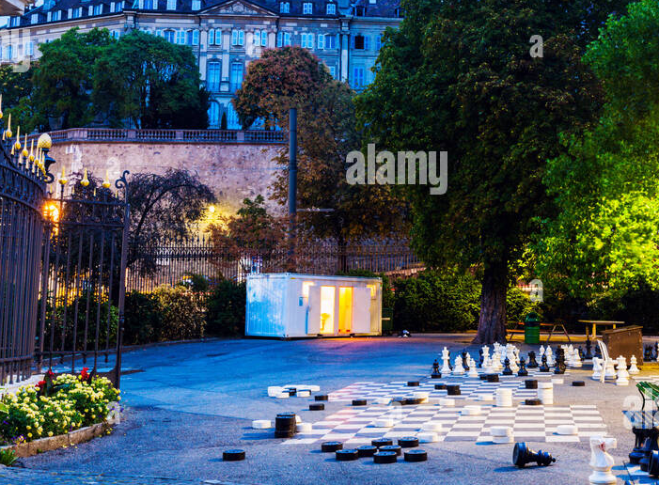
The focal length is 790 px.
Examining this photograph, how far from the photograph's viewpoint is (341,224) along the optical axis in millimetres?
40146

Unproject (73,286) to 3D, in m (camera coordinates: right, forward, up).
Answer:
(-8.94, 28.86, -1.52)

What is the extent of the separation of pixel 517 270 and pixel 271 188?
29035mm

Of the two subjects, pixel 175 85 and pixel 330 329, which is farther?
pixel 175 85

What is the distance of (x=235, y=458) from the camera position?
9.18 metres

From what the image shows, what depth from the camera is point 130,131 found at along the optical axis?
5574 centimetres

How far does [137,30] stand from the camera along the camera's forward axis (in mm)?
70733

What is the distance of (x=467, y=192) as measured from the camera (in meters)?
26.5

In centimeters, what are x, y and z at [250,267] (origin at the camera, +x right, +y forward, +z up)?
(-364, 3755, -115)

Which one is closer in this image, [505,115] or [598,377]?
[598,377]

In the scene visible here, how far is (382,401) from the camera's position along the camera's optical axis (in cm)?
1447

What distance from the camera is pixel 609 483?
6894mm

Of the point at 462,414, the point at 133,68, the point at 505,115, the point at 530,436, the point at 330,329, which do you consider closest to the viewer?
the point at 530,436

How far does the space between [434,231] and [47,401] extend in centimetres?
1952

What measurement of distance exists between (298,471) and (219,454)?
58.5 inches

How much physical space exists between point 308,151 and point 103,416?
29997 mm

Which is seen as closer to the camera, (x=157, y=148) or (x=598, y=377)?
(x=598, y=377)

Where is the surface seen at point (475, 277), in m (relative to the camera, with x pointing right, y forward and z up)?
(7.20, 38.74, -1.74)

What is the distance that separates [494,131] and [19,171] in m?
17.1

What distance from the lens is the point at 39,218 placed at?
12.1 m

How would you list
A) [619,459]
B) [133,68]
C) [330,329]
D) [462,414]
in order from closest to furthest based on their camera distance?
[619,459], [462,414], [330,329], [133,68]

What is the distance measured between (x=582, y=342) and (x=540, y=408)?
59.9 feet

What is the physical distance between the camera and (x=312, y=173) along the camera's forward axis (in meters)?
39.9
